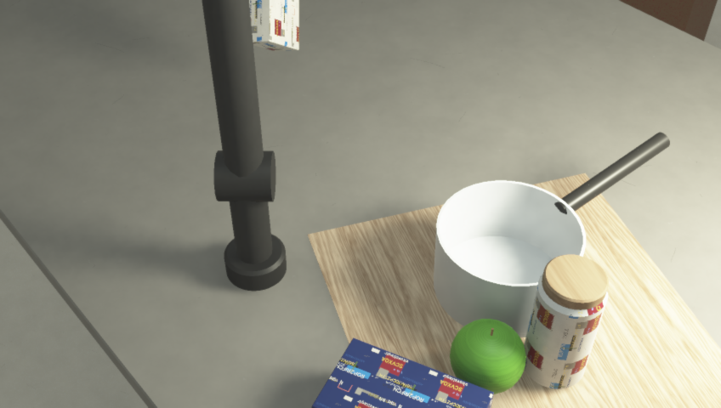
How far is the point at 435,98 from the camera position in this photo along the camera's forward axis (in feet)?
4.315

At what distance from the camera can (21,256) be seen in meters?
2.334

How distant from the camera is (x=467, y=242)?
1083 millimetres

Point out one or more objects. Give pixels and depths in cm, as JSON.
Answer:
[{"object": "jar", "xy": [564, 320], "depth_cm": 84.4}]

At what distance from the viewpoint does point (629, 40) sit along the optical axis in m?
1.437

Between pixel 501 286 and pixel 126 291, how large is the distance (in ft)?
1.479

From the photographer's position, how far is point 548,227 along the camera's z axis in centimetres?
104.5

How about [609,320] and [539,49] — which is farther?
[539,49]

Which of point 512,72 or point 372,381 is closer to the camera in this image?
point 372,381

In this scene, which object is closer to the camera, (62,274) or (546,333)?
(546,333)

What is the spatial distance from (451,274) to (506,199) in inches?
5.90

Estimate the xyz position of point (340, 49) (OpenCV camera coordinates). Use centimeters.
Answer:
(-3.3, -25.7, 141.2)

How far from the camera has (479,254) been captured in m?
1.068

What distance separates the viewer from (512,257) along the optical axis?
3.496 ft

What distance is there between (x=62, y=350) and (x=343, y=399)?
1461mm

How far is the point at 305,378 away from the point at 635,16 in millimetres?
938

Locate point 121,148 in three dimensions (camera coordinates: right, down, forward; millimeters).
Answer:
(-346, -80, 1223)

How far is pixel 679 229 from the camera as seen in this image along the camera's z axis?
43.71 inches
